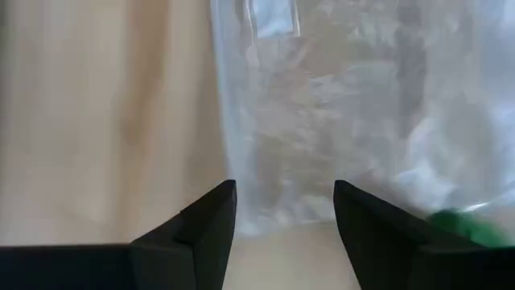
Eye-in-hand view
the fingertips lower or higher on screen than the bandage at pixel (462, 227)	Higher.
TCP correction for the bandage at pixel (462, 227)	Right 3.3 inches, then down 0.9 inches.
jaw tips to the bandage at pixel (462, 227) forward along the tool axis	0.2 inches.
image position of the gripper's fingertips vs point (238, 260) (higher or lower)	Higher.
